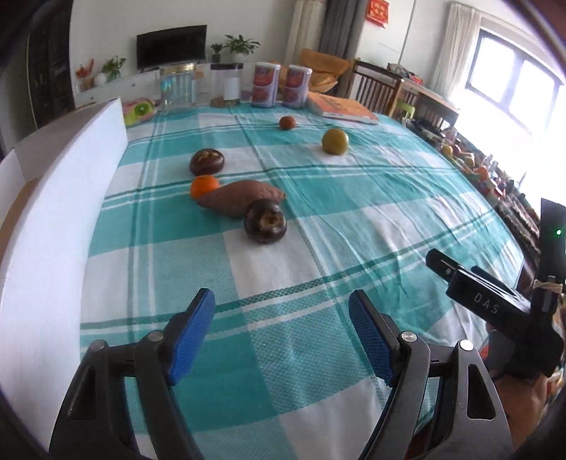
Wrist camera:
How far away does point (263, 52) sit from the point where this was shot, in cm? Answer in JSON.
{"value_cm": 207}
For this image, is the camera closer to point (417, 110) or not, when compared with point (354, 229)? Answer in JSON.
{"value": false}
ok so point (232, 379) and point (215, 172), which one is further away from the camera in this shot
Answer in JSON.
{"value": "point (215, 172)"}
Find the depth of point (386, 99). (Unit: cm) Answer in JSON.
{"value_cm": 167}
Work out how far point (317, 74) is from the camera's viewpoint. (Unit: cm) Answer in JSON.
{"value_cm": 167}
